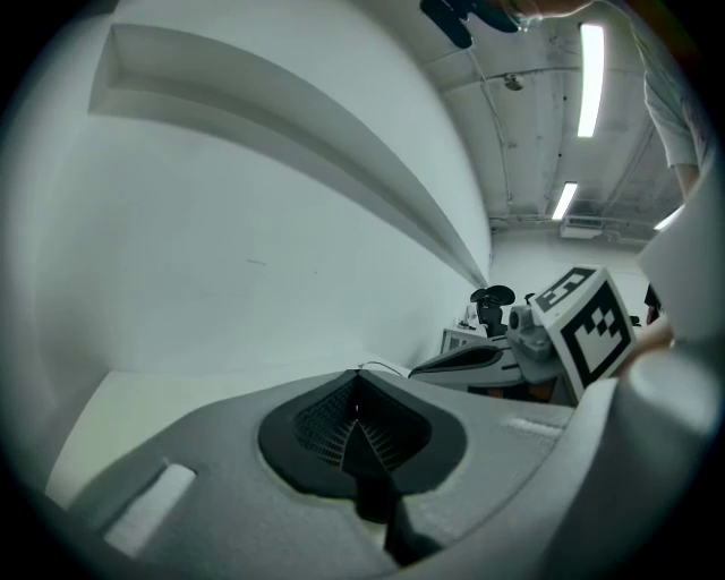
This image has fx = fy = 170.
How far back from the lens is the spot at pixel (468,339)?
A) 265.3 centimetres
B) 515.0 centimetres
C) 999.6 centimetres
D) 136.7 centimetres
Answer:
D) 136.7 centimetres
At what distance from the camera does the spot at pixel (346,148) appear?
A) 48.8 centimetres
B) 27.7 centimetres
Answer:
A) 48.8 centimetres
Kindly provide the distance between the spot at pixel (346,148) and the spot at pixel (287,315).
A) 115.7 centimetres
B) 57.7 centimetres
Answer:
B) 57.7 centimetres
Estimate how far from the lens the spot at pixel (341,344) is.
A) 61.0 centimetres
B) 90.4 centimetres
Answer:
A) 61.0 centimetres
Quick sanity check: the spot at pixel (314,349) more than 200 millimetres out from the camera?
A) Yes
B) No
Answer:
A) Yes
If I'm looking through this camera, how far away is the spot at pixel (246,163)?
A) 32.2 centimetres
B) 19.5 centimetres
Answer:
A) 32.2 centimetres
